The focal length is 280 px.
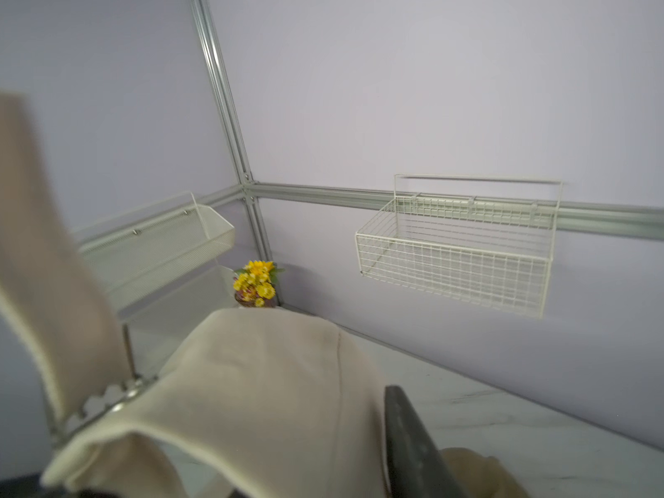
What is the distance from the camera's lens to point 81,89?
541 mm

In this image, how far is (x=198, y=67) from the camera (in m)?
0.694

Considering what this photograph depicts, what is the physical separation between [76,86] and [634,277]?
38.72 inches

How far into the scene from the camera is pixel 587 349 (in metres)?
0.472

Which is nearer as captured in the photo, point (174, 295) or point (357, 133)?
point (357, 133)

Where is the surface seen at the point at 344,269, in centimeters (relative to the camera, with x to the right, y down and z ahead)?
(3.4, 5.2, 75.9)

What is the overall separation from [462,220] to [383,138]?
0.205 meters

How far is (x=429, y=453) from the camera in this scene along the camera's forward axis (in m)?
0.065

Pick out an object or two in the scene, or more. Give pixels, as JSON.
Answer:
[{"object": "toothed buckle", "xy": [115, 401]}, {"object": "strap", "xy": [15, 214]}]

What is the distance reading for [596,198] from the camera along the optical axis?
0.374 meters

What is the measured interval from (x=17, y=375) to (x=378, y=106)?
0.801m

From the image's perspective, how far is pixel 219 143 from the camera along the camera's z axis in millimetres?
770

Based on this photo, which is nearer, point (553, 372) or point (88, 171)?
point (553, 372)

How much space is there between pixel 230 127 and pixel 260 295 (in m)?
0.444

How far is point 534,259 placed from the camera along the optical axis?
44.7cm

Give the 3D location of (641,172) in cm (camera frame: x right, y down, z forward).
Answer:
(39.7, -9.2, 33.7)

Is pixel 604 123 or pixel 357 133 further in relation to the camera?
pixel 357 133

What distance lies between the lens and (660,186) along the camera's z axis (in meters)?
0.332
